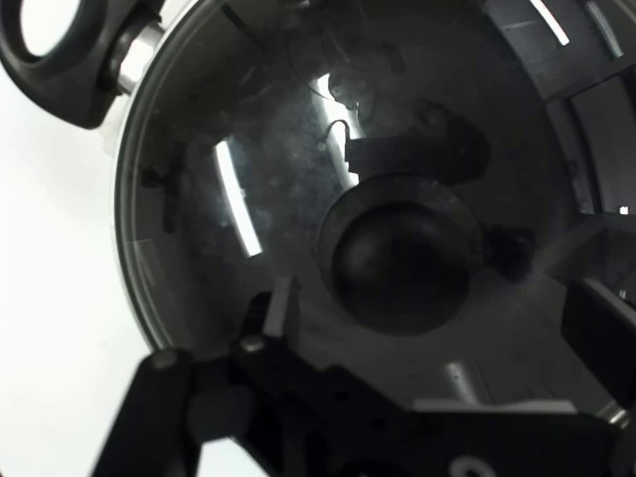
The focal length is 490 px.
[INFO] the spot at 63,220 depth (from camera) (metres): 0.355
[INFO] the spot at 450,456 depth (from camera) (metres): 0.074
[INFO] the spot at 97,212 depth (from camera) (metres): 0.352
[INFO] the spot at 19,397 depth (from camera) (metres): 0.393
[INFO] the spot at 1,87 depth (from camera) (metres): 0.346
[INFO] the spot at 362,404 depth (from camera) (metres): 0.088
